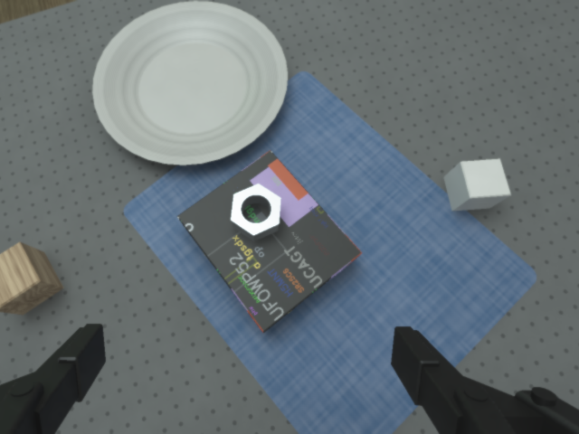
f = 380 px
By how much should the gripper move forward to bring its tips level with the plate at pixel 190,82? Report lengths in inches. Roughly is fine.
Roughly 13 inches.
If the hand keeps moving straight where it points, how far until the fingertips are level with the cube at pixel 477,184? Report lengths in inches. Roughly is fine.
Roughly 9 inches.
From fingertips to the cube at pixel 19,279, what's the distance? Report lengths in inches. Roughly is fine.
Roughly 11 inches.
